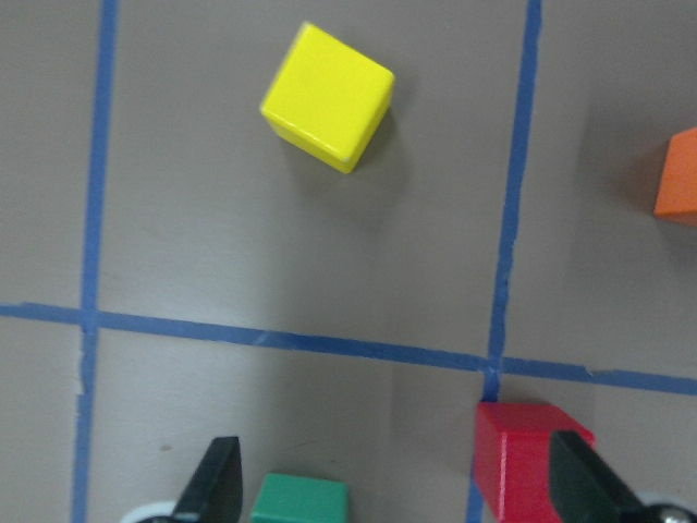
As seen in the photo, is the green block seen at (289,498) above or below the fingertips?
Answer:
Below
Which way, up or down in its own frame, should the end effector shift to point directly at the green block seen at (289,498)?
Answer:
Down
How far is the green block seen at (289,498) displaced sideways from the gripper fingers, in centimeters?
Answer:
4.8 cm left
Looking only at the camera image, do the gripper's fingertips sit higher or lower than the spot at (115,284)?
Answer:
Lower
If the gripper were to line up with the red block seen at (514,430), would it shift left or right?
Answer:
Right
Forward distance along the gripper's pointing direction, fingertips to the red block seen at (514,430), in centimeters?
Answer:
10.3 cm
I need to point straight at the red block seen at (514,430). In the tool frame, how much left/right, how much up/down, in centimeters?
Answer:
7.4 cm right / 4.2 cm down
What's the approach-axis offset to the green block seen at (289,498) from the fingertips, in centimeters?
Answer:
11.9 cm
